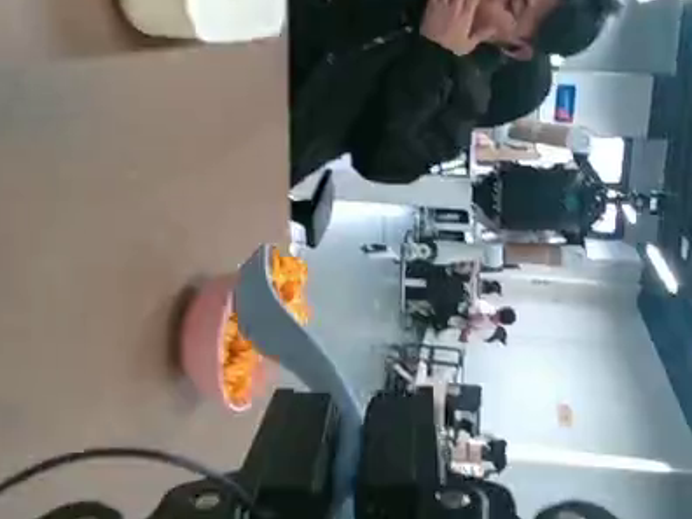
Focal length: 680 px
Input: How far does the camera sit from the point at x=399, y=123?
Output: Around 120.6 centimeters.
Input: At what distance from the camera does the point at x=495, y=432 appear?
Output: Roughly 691.8 centimeters from the viewpoint.
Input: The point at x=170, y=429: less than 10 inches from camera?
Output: no
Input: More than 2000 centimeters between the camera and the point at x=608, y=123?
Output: no
